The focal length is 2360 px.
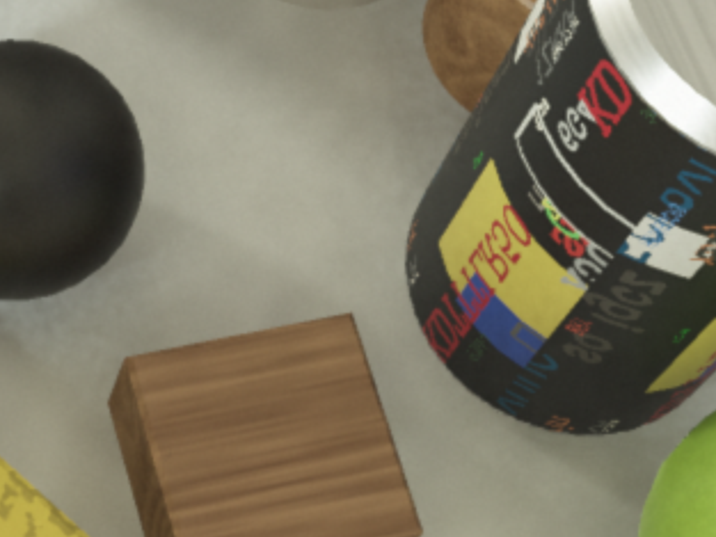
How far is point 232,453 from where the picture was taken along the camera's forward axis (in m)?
0.422

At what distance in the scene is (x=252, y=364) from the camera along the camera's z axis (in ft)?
1.411

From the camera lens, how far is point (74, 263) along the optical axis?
0.425 meters

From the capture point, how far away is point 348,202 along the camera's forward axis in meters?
0.478

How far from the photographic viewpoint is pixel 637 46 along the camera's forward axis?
14.26 inches

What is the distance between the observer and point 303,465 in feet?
1.393

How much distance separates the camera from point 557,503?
46.1cm
